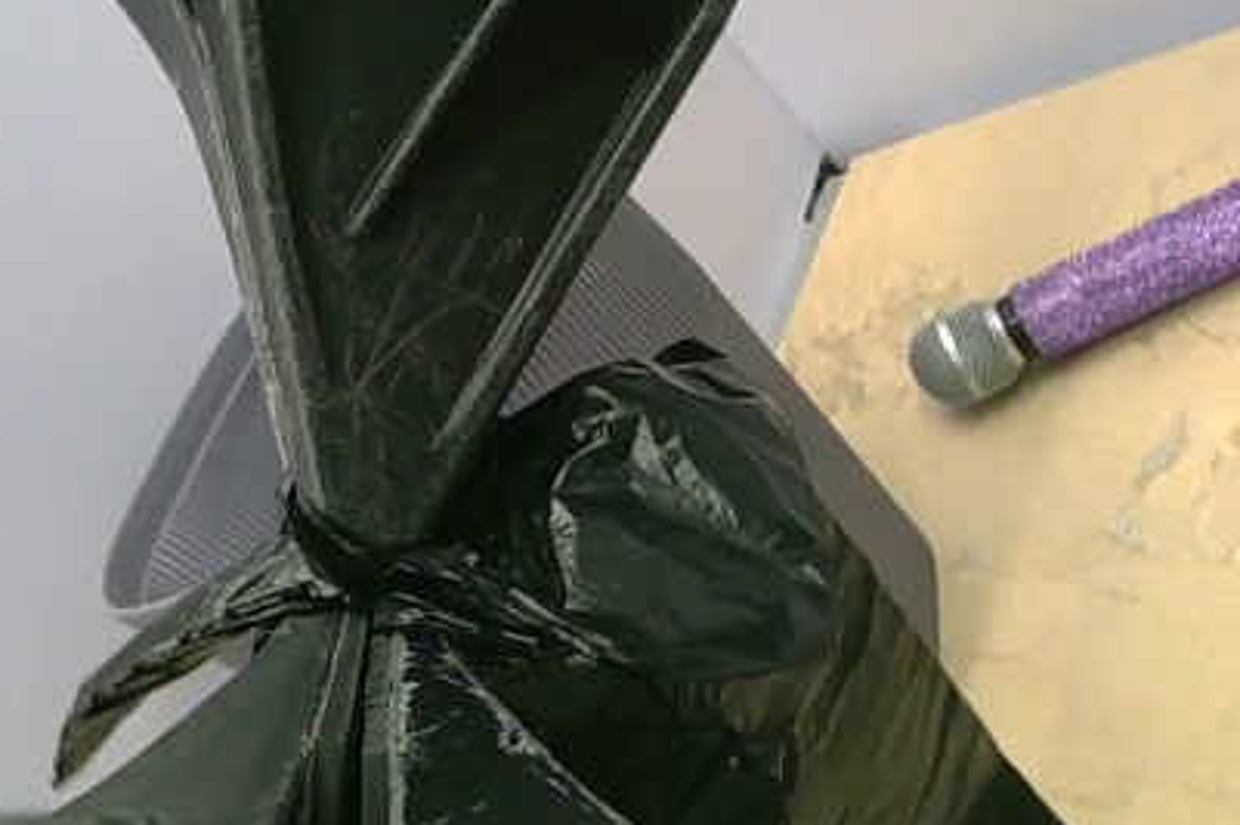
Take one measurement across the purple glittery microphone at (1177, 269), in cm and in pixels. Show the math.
Actual span ≈ 3.8 cm
Edges: (1155, 221), (1190, 297)
Span in the image = √((1190 − 1155)² + (297 − 221)²) = 84 px
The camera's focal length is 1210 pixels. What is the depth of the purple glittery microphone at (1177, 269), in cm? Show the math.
Depth = focal length × actual span ÷ span in the image = 1210 × 3.8 ÷ 84 = 54.7 cm
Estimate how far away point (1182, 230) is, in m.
0.547
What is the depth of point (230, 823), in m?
0.074
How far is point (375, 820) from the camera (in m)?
0.076
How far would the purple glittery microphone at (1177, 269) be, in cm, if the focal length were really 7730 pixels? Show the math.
Depth = focal length × actual span ÷ span in the image = 7730 × 3.8 ÷ 84 = 349.7 cm
